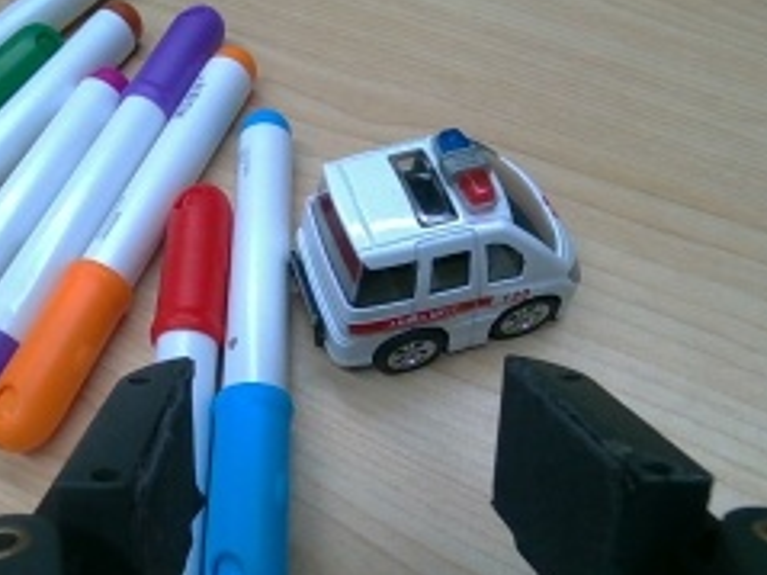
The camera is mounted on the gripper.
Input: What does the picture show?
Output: It shows a small white toy ambulance with red and blue roof lights next to several white-bodied markers on a light wood surface, with two black gripper jaws at the bottom.
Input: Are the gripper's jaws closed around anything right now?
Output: No, the jaws are open and not holding anything.
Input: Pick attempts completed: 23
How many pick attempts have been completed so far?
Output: 23 pick attempts
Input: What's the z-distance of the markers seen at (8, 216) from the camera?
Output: It's roughly 180 millimeters from the lens.
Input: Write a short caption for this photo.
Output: A toy ambulance sits beside a row of colorful markers on a wooden surface.
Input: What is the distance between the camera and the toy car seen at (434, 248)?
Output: About 140 millimeters.
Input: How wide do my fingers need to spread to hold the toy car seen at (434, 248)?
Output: roughly 61 millimeters
